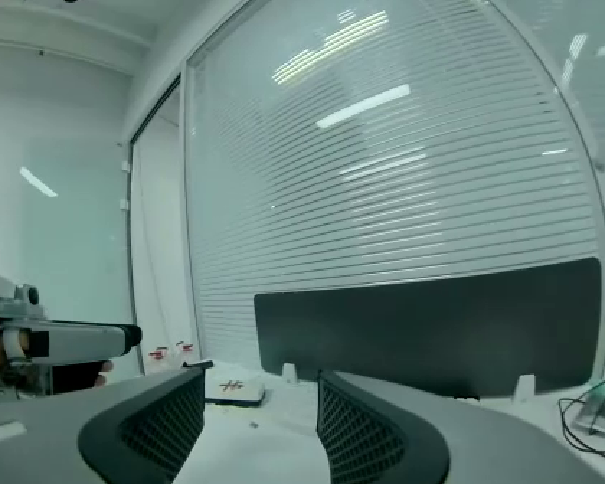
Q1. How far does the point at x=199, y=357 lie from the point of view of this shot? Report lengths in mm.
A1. ~732 mm

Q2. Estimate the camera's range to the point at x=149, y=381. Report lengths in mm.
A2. ~57 mm

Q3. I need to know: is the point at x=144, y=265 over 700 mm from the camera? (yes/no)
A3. yes

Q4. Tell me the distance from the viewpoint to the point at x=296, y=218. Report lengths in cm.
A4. ~57.6 cm

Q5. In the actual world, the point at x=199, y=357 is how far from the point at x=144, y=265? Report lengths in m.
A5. ~1.198 m

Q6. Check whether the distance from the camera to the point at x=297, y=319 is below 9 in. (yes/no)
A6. no

